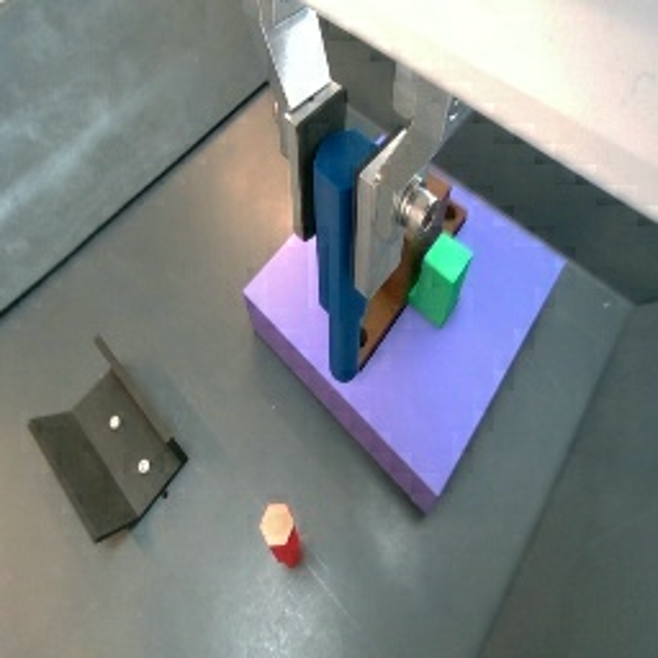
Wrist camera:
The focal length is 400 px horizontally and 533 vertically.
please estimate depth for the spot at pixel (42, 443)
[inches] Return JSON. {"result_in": 14.3}
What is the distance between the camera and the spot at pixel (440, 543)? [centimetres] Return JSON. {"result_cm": 35.1}
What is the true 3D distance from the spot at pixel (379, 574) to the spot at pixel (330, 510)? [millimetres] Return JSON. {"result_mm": 58}
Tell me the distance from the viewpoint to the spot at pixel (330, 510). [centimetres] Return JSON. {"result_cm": 36.6}
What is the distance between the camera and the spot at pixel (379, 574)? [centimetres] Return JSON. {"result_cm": 34.3}
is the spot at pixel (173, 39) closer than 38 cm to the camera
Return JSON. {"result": false}
